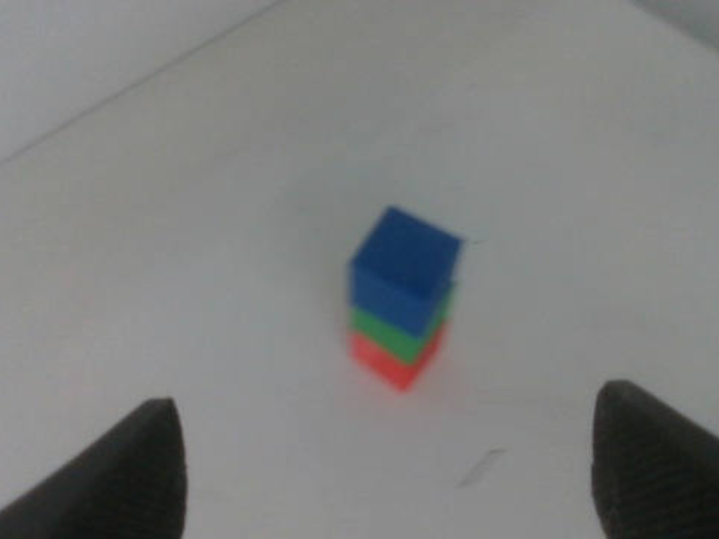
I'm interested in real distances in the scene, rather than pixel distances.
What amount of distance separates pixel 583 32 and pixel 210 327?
0.501 metres

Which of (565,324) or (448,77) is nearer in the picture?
(565,324)

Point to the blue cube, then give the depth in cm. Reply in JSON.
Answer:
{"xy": [405, 268], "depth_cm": 39.4}

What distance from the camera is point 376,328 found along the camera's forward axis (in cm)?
44.6

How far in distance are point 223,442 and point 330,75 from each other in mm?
384

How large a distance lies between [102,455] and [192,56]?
666 mm

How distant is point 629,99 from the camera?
67.0 centimetres

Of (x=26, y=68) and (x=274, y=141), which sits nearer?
(x=26, y=68)

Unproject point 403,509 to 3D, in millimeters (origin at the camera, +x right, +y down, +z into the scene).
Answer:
(30, 165, 466)

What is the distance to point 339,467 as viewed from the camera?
48.2 cm

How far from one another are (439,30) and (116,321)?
1.463 ft

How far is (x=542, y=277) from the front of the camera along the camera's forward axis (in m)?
0.563

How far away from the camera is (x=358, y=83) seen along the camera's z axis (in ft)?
2.250

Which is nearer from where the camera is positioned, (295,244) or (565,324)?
(565,324)

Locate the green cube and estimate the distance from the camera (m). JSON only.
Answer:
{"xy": [393, 333], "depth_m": 0.433}

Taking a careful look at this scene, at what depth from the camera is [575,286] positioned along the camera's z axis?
21.95 inches

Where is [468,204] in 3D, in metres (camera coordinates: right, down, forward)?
(0.097, -0.058, 0.604)

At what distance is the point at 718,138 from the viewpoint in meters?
0.642

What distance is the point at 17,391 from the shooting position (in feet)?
1.697
